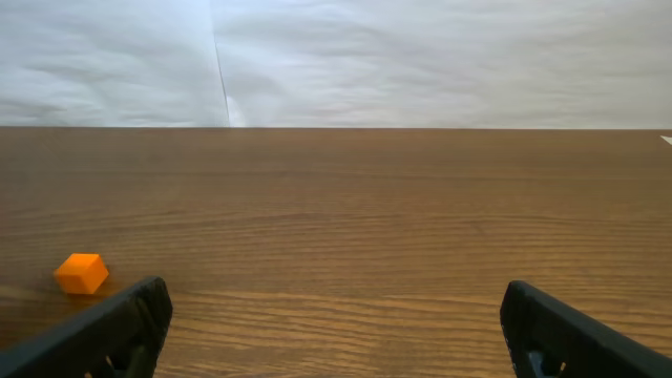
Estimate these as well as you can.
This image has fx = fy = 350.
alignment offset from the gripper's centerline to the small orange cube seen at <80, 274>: left: 23.1 centimeters, down: 13.6 centimeters
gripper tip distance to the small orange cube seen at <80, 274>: 31.1 centimeters
